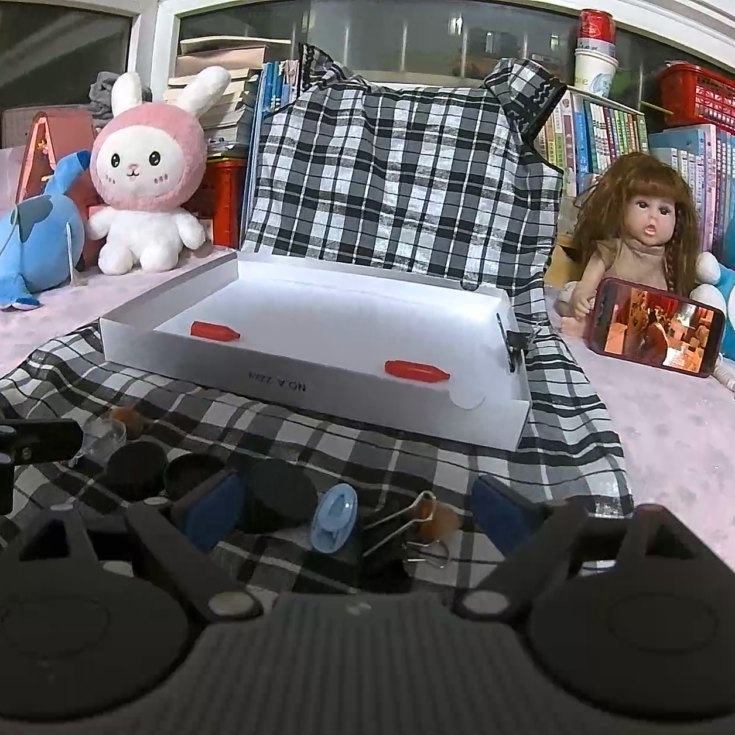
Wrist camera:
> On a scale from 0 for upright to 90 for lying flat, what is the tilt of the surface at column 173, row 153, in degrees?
0
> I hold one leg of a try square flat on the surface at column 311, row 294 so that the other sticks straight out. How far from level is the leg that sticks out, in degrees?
86
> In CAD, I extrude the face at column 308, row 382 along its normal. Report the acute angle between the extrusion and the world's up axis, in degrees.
89
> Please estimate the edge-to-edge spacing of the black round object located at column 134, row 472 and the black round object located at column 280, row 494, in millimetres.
44
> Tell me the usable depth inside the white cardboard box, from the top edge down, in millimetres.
30
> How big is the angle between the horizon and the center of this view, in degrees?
28
